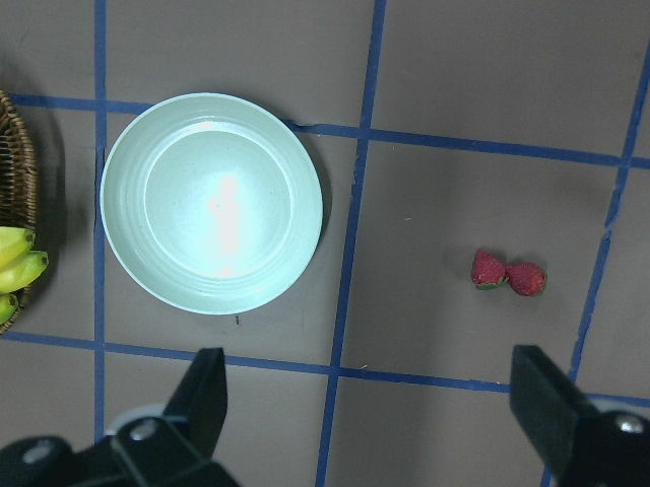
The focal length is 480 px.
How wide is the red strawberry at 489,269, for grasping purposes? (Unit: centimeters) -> Maybe 3 centimeters.
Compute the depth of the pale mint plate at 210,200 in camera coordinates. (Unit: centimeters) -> Its depth is about 44 centimeters.
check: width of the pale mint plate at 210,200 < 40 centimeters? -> Yep.
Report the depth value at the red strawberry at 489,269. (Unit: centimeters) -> I'd estimate 43 centimeters.
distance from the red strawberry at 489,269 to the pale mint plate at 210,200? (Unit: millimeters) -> It comes to 262 millimeters.
